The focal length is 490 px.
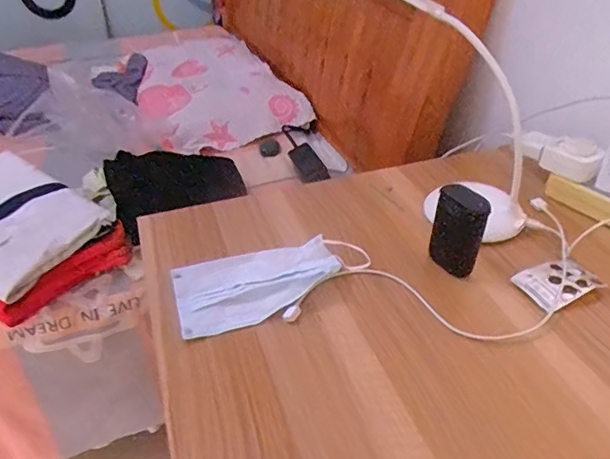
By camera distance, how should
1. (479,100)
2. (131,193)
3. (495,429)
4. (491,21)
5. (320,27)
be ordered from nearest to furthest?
(495,429) → (491,21) → (479,100) → (131,193) → (320,27)

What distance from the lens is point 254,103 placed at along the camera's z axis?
4.033 ft

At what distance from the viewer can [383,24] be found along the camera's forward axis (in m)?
0.901

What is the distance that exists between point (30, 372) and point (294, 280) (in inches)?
23.20

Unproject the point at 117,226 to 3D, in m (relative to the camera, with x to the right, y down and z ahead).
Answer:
(-0.318, -0.005, 0.826)

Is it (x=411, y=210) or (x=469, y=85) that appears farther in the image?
(x=469, y=85)

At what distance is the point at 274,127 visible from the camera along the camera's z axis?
50.10 inches

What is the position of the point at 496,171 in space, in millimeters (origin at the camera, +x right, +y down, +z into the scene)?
(256, -78, 650)

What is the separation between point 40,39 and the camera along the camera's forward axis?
1.500m

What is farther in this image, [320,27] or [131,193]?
[320,27]

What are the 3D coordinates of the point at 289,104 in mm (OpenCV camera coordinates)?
(-38, -312, 1215)

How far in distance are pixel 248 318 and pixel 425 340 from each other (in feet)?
0.547

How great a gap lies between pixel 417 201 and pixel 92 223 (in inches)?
20.66

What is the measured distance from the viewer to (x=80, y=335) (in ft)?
2.666

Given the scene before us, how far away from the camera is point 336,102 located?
3.712ft

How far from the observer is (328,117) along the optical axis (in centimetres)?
117.0

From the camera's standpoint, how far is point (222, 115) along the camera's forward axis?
1.214 meters

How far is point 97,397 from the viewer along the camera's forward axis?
2.992ft

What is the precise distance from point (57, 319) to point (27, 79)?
626 millimetres

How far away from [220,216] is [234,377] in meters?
0.227

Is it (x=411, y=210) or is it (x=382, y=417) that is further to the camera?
(x=411, y=210)

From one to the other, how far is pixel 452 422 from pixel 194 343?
22.8cm

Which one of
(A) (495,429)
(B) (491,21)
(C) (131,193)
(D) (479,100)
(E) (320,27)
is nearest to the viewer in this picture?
(A) (495,429)
